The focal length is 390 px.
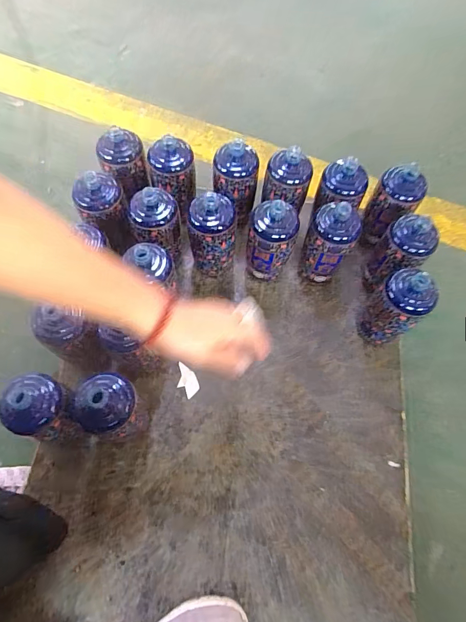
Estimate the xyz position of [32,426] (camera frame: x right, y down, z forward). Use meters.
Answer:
(-0.261, 0.150, 0.511)

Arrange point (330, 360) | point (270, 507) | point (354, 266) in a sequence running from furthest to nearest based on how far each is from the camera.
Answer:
point (354, 266) > point (330, 360) > point (270, 507)

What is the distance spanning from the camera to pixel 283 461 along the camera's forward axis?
64.0cm

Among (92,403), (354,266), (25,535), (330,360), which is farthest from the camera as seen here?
(354,266)

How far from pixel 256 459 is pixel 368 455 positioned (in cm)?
18.9

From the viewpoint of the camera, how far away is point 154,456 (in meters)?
0.626

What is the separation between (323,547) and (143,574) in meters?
0.273

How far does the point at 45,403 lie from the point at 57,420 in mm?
27

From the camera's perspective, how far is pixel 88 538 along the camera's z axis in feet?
1.934

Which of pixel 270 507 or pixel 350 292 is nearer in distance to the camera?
pixel 270 507

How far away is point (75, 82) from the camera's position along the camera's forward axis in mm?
1109

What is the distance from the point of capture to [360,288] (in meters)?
0.775

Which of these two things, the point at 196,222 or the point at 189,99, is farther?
the point at 189,99

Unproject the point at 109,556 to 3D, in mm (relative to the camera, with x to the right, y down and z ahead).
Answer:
(-183, 363, 583)

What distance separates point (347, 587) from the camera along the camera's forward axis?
22.88 inches

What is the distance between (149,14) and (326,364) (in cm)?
135.7

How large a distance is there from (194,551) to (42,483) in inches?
10.12

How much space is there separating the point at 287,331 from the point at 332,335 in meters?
0.084

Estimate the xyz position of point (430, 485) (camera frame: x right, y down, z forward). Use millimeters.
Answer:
(373, 330, 743)

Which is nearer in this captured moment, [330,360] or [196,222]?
[196,222]

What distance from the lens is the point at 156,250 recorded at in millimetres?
613

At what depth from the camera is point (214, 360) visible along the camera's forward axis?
0.414m

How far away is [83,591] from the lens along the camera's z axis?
56.5cm
